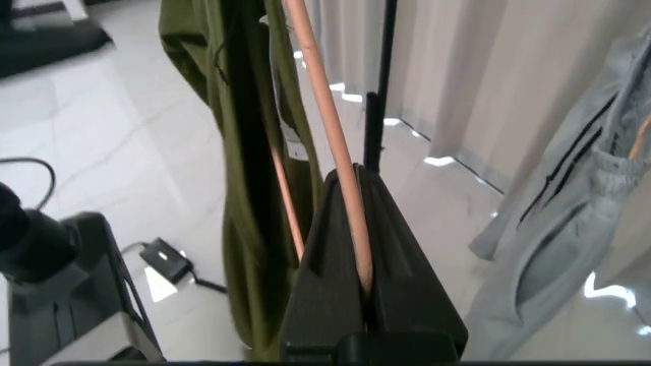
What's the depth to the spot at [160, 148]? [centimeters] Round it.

Roughly 173 cm.

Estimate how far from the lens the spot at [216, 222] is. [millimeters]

Roughly 1387 mm.

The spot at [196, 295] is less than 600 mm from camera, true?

Nope.

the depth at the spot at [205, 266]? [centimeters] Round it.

Roughly 125 cm.

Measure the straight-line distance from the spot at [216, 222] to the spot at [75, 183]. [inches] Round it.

Roughly 33 in.

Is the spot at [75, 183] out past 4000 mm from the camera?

Nope.

